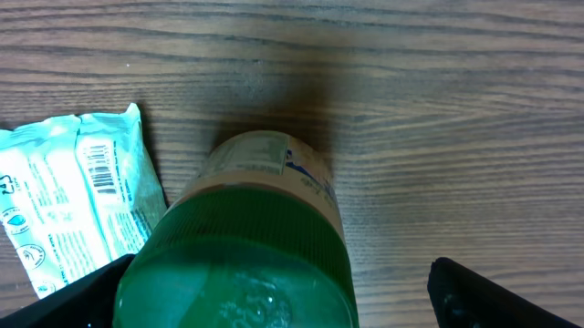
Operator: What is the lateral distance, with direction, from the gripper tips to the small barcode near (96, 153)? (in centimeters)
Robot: 8.8 to the left
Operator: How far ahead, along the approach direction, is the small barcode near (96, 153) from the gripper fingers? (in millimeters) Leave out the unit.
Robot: 51
